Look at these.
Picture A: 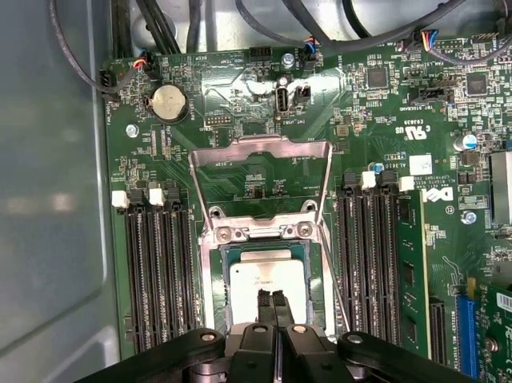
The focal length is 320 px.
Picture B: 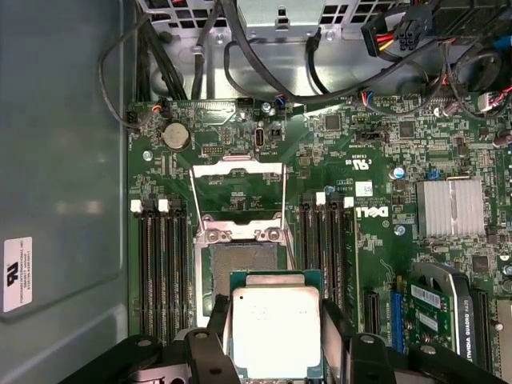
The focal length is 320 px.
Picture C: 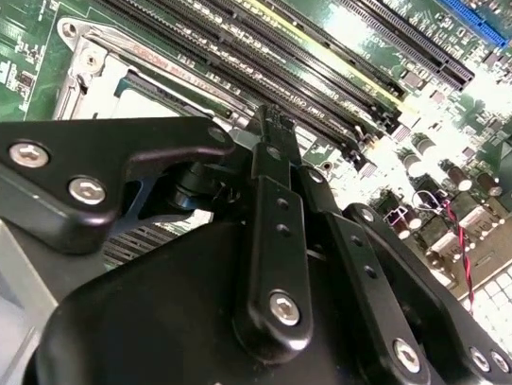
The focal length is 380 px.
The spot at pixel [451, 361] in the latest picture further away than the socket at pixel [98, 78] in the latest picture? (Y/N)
N
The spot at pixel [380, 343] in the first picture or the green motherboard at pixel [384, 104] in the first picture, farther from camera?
the green motherboard at pixel [384, 104] in the first picture
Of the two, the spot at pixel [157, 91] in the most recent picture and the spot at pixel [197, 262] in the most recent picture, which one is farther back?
the spot at pixel [157, 91] in the most recent picture
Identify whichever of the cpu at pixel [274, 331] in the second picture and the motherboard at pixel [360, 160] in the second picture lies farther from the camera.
the motherboard
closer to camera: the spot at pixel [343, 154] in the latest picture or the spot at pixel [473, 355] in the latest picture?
the spot at pixel [473, 355] in the latest picture
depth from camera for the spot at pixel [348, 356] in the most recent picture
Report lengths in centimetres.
roughly 7.6 cm
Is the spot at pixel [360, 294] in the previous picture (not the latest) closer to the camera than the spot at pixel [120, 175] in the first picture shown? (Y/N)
N
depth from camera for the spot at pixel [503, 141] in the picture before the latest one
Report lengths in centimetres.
roughly 24.2 cm
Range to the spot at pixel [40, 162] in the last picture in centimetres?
roughly 7.2 cm
